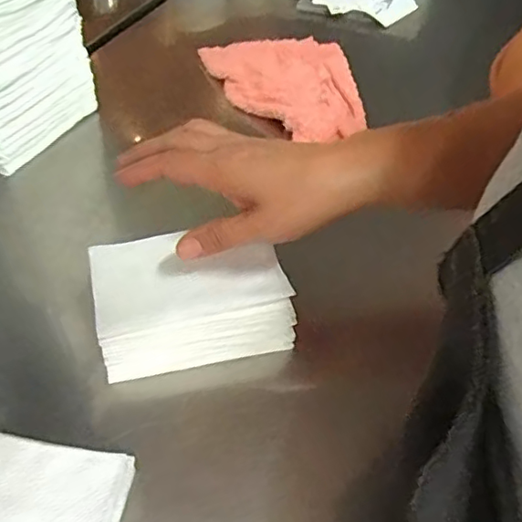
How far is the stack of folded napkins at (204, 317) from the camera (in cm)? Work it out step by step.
Endpoints: (94, 325), (294, 290)
Real span ≈ 14.0 cm
Span in pixels = √((294 - 94)² + (325 - 290)²) = 203 px
Focal length ≈ 590 px
Depth = focal length · real span / span in pixels = 590 · 14.0 / 203 = 40.7 cm
